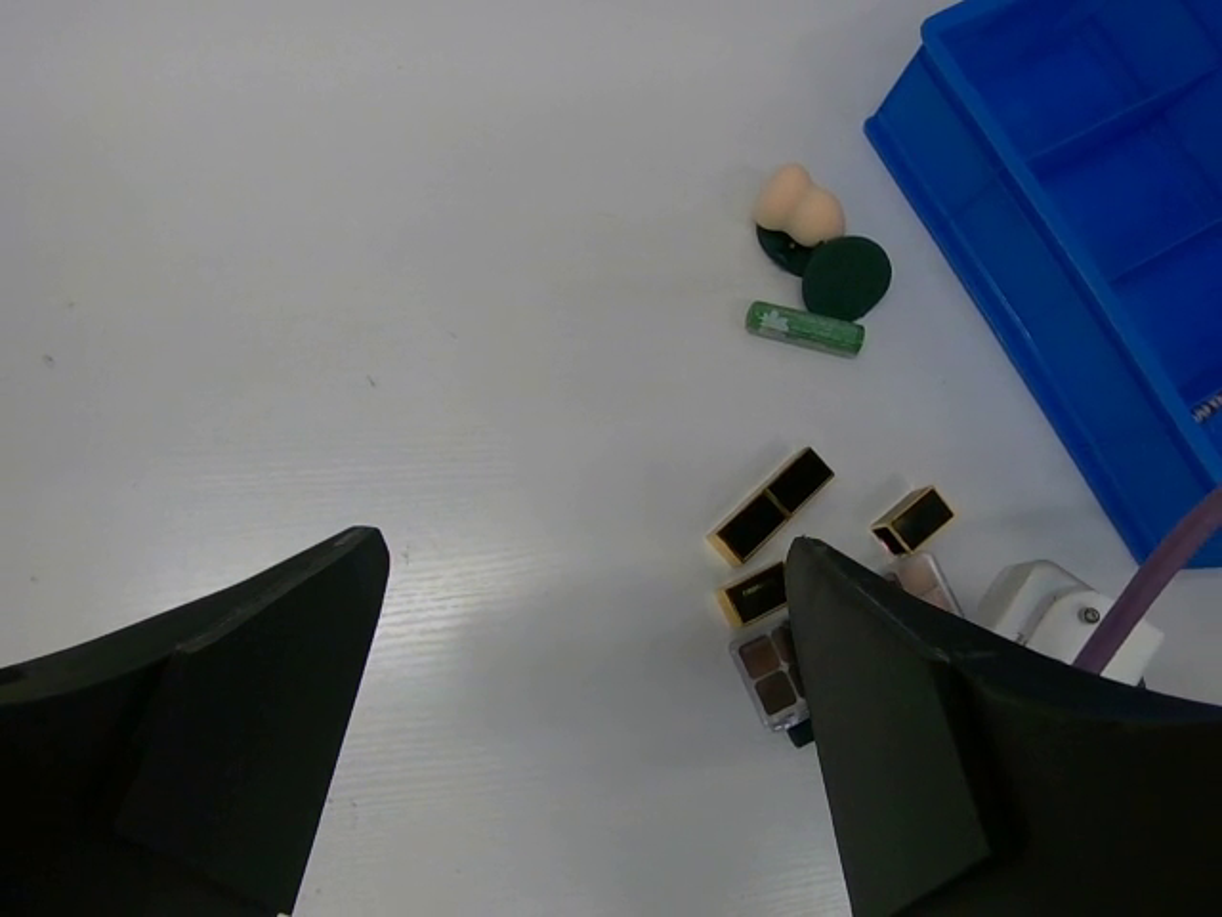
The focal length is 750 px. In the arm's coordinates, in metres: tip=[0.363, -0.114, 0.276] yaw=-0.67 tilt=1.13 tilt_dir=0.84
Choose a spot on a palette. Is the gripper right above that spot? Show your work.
Palette: pixel (766, 660)
Where the gripper would land: (535, 614)
Error right in the picture ≈ 0.125 m
Error up in the picture ≈ -0.022 m
Picture right, in the arm's axes = (cos(yaw), sin(yaw)) = (cos(-0.67), sin(-0.67)) = (0.784, -0.621)
Picture up, in the arm's axes = (-sin(yaw), cos(yaw)) = (0.621, 0.784)
Move = error right * picture right + error up * picture up = 0.125 * (0.784, -0.621) + (-0.022) * (0.621, 0.784) = (0.084, -0.095) m
Goal = tip + move = (0.363, -0.114) + (0.084, -0.095) = (0.447, -0.209) m
Length of the move = sqrt(0.084^2 + (-0.095)^2) = 0.127 m
Lined up (within 0.02 m)? 0.127 >= 0.02, so no
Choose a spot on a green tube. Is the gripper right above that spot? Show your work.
Green tube: pixel (774, 323)
Where the gripper would land: (535, 614)
Error right in the picture ≈ 0.131 m
Error up in the picture ≈ 0.166 m
Picture right, in the arm's axes = (cos(yaw), sin(yaw)) = (cos(-0.67), sin(-0.67)) = (0.784, -0.621)
Picture up, in the arm's axes = (-sin(yaw), cos(yaw)) = (0.621, 0.784)
Move = error right * picture right + error up * picture up = 0.131 * (0.784, -0.621) + 0.166 * (0.621, 0.784) = (0.206, 0.049) m
Goal = tip + move = (0.363, -0.114) + (0.206, 0.049) = (0.569, -0.065) m
Length of the move = sqrt(0.206^2 + 0.049^2) = 0.212 m
Lined up (within 0.02 m)? 0.212 >= 0.02, so no
